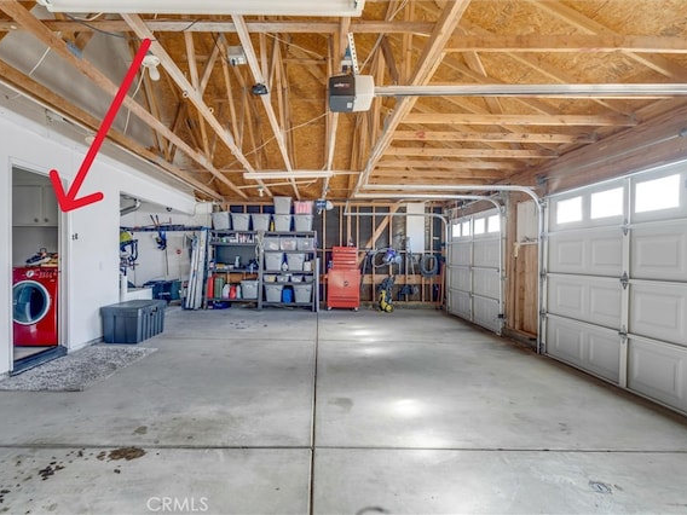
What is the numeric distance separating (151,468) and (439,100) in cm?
494

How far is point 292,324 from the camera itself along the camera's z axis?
271 inches

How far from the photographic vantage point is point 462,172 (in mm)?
6369

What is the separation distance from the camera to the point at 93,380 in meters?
3.53

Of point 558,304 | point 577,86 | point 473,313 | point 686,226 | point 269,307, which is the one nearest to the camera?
point 577,86

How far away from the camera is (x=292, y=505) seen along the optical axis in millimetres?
1858

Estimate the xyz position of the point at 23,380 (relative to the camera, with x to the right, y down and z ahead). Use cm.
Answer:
(-336, 129, 345)

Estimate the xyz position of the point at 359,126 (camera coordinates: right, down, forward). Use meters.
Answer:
(0.28, -2.43, 6.41)

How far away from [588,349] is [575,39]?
11.5 feet

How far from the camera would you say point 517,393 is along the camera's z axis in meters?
3.60

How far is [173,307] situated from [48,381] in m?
5.17

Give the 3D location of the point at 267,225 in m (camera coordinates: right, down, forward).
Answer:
(-2.00, -0.84, 8.94)

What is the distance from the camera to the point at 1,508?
5.69ft

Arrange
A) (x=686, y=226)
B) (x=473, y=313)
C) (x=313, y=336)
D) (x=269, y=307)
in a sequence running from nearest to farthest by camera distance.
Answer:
(x=686, y=226), (x=313, y=336), (x=473, y=313), (x=269, y=307)

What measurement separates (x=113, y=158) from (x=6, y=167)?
74.1 inches

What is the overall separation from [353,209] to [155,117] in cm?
627

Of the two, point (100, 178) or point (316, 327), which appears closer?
point (100, 178)

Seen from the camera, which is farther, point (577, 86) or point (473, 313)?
point (473, 313)

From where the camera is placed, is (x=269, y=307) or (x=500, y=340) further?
(x=269, y=307)

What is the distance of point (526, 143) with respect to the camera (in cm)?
496

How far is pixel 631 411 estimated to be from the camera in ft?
10.7

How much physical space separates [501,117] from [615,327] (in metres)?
2.61

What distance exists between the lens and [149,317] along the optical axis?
535 centimetres
